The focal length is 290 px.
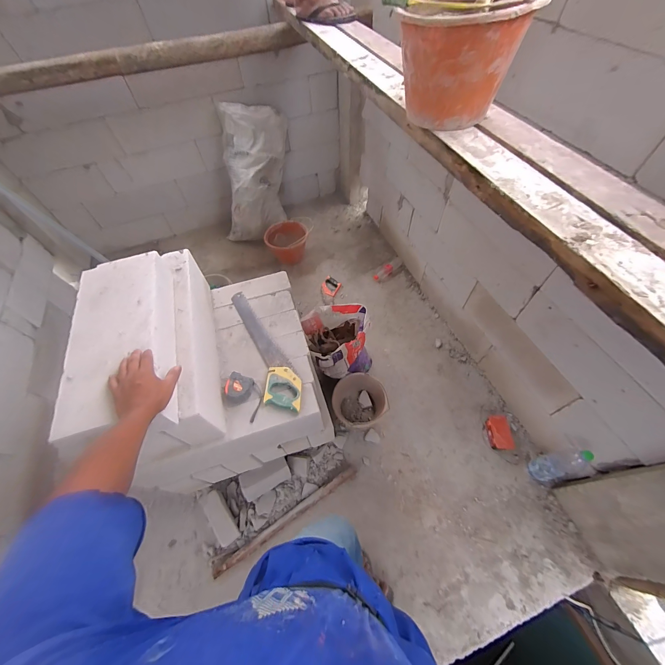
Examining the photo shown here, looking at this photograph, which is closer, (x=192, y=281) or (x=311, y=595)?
(x=311, y=595)

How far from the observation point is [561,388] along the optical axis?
43.55 inches

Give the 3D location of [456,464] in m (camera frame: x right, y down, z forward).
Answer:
(0.553, 0.587, 1.301)

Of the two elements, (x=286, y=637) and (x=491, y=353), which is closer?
(x=286, y=637)

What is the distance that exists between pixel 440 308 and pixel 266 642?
1715 mm

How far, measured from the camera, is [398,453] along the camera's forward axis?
1.342 meters

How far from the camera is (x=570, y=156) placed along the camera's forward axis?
58.8 centimetres

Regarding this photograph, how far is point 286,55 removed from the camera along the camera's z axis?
1643mm

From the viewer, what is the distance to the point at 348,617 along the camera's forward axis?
1.034 feet

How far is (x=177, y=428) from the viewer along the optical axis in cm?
70.0

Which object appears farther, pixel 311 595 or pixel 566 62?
pixel 566 62

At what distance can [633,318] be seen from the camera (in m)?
0.408

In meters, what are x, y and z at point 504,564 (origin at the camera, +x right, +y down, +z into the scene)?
(0.655, 0.885, 1.115)

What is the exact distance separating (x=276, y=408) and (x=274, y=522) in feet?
2.082

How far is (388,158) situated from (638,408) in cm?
164.9

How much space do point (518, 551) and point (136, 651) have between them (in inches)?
55.81

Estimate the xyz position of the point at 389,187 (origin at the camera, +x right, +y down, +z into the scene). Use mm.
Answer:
(363, -926, 1863)

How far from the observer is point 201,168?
199.5cm

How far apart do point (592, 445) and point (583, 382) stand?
0.248m

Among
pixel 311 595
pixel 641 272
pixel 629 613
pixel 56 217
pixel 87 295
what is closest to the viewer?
pixel 311 595

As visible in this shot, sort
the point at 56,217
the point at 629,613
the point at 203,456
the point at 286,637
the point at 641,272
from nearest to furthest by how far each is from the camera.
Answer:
the point at 286,637 < the point at 641,272 < the point at 203,456 < the point at 629,613 < the point at 56,217

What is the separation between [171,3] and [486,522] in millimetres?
2706

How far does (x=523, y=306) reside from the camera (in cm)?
115.1
